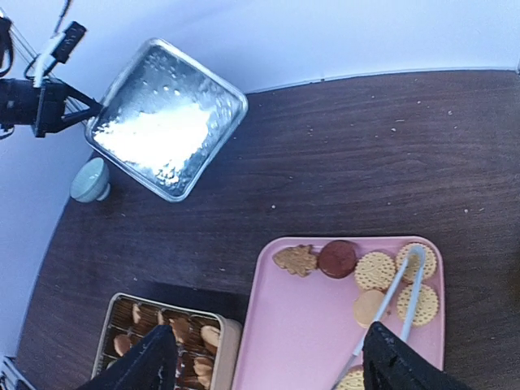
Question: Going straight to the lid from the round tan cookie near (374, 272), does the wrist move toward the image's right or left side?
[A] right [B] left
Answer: B

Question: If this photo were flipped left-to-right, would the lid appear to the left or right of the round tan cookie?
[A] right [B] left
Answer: A

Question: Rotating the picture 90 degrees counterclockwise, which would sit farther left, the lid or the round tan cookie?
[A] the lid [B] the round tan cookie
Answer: A

